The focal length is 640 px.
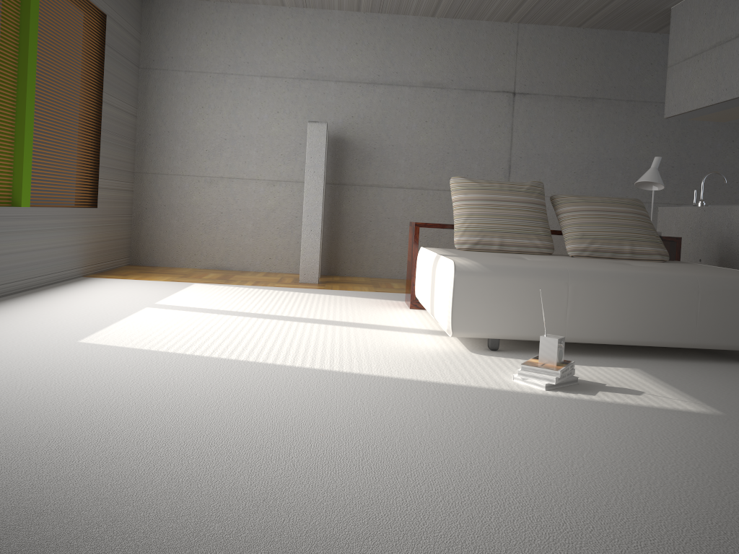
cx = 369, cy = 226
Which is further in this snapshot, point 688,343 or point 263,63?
point 263,63

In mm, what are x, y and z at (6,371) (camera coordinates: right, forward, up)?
(-1565, 2754, -627)

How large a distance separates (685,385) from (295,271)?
5055 millimetres

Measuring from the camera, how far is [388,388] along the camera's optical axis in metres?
2.82

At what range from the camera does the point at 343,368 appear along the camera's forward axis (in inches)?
123

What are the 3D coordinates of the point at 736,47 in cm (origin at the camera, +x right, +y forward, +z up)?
(324, 564, 158)

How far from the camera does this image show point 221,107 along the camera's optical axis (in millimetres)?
7507

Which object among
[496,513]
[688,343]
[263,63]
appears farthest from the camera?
[263,63]

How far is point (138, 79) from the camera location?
7.45 meters

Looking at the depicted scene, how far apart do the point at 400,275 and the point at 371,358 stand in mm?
4292

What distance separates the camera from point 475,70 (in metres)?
7.64

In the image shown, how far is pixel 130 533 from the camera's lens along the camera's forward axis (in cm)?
147

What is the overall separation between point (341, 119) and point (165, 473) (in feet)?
20.0

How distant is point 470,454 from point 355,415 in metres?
0.51

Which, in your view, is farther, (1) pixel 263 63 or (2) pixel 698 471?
(1) pixel 263 63

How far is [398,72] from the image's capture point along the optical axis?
299 inches

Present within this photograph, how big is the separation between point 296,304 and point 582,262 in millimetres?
2228

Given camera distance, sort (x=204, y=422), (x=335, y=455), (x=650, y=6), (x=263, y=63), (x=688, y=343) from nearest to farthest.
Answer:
(x=335, y=455) < (x=204, y=422) < (x=688, y=343) < (x=650, y=6) < (x=263, y=63)

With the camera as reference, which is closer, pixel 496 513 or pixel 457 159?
pixel 496 513

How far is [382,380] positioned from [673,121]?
6348 millimetres

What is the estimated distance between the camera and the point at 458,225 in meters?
5.02

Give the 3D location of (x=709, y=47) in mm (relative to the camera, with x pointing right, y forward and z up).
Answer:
(3228, 6052, 1696)

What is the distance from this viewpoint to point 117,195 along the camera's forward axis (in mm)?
6956
